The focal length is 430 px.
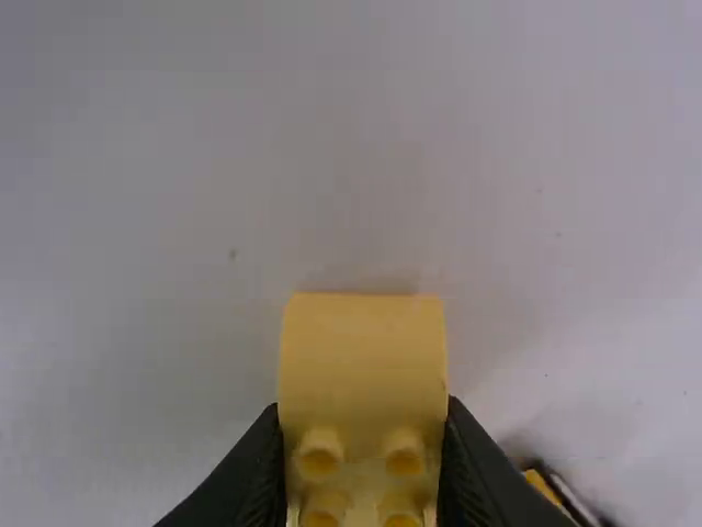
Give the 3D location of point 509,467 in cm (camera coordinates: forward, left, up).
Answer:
(6.4, -2.2, -3.0)

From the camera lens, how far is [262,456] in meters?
0.07

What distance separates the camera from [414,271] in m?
0.10

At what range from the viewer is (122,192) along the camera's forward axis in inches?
2.97

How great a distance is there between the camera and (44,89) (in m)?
0.07

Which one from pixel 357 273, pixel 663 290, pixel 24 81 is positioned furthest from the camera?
pixel 663 290

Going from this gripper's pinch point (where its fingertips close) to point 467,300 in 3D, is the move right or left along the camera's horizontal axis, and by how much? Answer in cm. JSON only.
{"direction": "right", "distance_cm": 2.5}

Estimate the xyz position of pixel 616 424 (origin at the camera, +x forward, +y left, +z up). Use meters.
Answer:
(0.133, -0.080, -0.049)

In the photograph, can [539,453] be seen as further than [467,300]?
Yes

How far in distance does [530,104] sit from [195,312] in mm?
79

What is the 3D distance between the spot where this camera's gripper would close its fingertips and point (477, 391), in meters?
0.04

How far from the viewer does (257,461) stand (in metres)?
0.07

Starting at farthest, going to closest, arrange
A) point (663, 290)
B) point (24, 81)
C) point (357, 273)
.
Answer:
point (663, 290) → point (357, 273) → point (24, 81)

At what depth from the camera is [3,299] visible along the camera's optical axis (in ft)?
0.26

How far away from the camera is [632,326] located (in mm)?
117

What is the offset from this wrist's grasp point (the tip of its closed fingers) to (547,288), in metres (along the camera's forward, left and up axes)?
(0.010, -0.045, 0.029)

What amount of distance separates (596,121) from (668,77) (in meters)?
0.02

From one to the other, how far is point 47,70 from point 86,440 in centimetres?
7.6

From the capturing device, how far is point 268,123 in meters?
0.08

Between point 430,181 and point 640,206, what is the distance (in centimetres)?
5.4

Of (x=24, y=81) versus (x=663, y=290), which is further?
(x=663, y=290)

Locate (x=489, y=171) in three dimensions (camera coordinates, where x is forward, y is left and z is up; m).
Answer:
(0.089, -0.027, 0.020)

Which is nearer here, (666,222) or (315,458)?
(315,458)

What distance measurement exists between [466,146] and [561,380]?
74mm

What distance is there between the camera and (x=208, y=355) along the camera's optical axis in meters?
0.09

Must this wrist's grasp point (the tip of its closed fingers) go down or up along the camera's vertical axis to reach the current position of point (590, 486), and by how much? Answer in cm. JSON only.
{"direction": "down", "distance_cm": 4.0}
